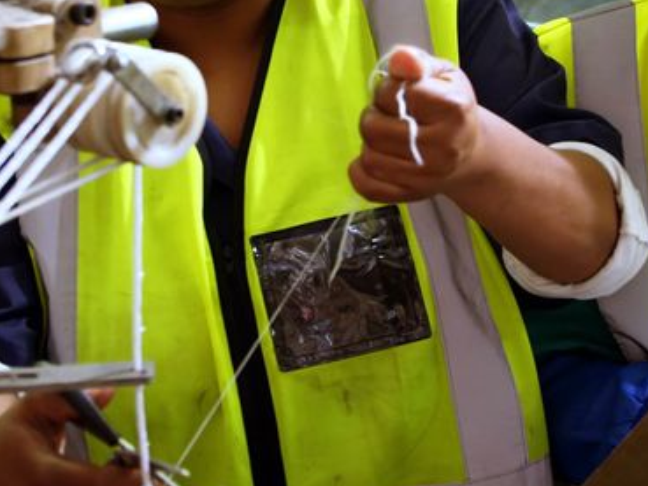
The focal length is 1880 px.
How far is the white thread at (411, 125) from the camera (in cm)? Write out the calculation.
Endpoints: (399, 88), (421, 165)
Actual size: about 6.4 cm
Size in the image = sqrt((421 - 399)^2 + (165 - 88)^2) = 80 px
Depth = focal length * actual size / size in the image = 1880 * 6.4 / 80 = 150.4 cm
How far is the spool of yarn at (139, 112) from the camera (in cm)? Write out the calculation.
Endpoints: (88, 112), (202, 130)
Actual size: about 7.5 cm
Size in the image = sqrt((202 - 88)^2 + (130 - 112)^2) = 115 px
Depth = focal length * actual size / size in the image = 1880 * 7.5 / 115 = 122.6 cm
